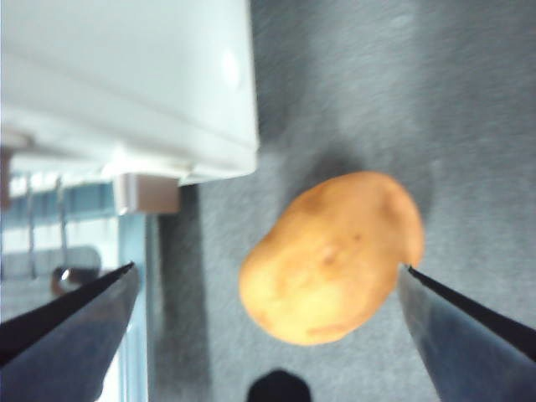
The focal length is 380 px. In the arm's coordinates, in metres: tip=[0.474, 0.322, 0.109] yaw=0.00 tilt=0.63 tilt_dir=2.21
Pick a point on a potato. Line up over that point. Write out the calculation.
Potato: pixel (331, 255)
Spot straight below the gripper: (300, 268)
Offset right in the image ≈ 0.013 m
Offset up in the image ≈ 0.005 m
Image right, in the arm's axes = (cos(yaw), sin(yaw)) = (cos(0.00), sin(0.00)) = (1.000, 0.000)
Image up, in the arm's axes = (-sin(yaw), cos(yaw)) = (0.000, 1.000)
Move = offset right × image right + offset up × image up = 0.013 × (1.000, 0.000) + 0.005 × (0.000, 1.000) = (0.013, 0.005) m
Target = tip + move = (0.474, 0.322) + (0.013, 0.005) = (0.487, 0.327) m
Length of the move = √(0.013² + 0.005²) = 0.014 m
Lined up already (within 0.02 m)? 0.014 < 0.02, so yes
